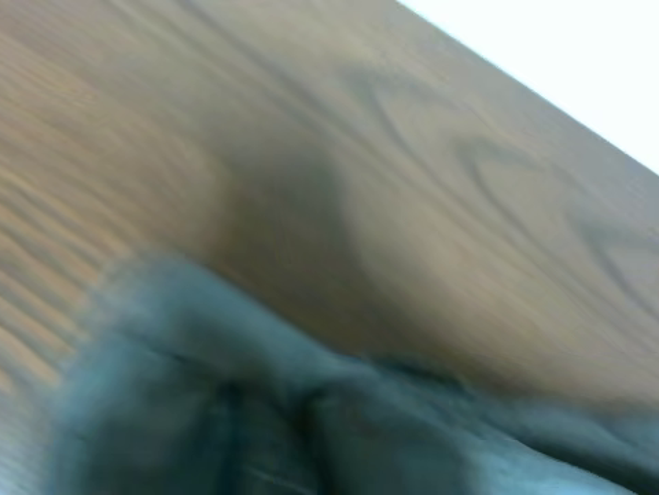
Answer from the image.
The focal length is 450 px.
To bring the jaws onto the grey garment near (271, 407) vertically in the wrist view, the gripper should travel 85 mm down.
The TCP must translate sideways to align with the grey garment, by 2 mm left.
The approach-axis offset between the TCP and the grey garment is 82 mm.
